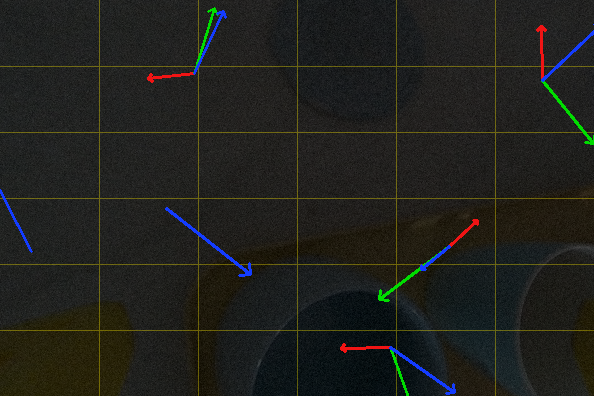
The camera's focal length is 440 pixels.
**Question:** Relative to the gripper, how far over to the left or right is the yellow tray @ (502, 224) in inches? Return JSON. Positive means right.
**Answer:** {"right_in": 4.4}

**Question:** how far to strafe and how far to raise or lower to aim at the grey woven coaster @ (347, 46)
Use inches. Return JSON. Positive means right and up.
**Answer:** {"right_in": 0.0, "up_in": 0.4}

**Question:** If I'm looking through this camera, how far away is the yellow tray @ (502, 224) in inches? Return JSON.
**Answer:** {"estimate_in": 12.7}

